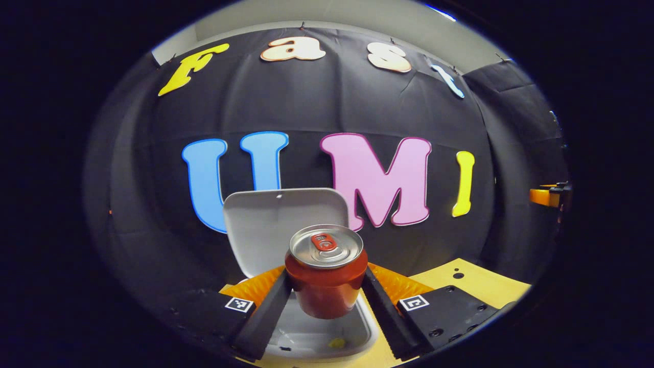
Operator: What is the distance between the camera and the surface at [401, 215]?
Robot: 471 millimeters
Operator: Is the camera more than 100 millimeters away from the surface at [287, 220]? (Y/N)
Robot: Y
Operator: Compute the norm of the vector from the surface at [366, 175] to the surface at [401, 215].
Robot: 190 millimeters
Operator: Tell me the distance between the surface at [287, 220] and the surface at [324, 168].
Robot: 230 millimeters
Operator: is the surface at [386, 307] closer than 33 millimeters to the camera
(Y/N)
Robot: N
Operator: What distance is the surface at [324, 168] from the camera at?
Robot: 430 millimeters
